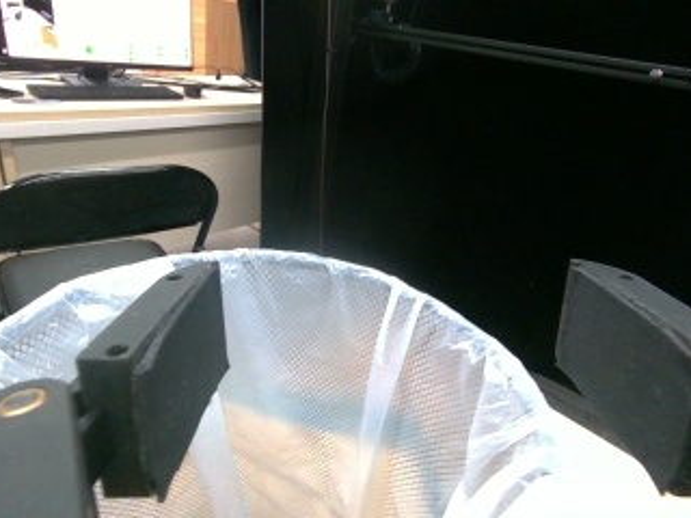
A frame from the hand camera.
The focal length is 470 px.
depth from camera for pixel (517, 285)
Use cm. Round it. Around 136 cm.
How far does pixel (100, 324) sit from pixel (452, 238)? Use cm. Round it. ~132 cm
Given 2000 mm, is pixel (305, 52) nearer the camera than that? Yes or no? yes
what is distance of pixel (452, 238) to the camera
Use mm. Depth: 1464 mm.
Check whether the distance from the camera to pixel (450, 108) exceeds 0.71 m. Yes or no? yes
